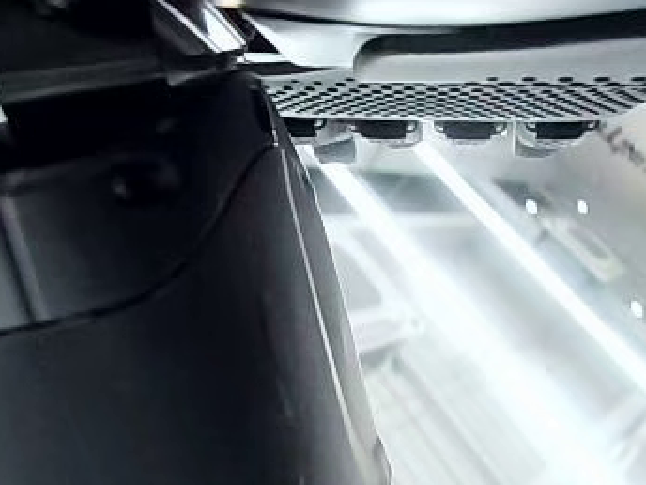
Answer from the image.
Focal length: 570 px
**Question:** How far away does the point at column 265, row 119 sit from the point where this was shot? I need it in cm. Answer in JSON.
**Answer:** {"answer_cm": 6.6}

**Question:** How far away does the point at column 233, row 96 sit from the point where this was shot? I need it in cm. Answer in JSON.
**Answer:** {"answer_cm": 6.2}

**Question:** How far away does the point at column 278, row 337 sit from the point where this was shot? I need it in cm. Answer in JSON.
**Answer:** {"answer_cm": 6.8}

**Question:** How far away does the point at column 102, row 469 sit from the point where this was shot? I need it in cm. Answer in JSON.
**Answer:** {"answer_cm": 6.2}

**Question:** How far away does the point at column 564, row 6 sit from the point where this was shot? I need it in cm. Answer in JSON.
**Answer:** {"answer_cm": 5.2}

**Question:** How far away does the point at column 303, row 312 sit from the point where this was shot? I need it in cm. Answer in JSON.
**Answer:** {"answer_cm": 7.4}

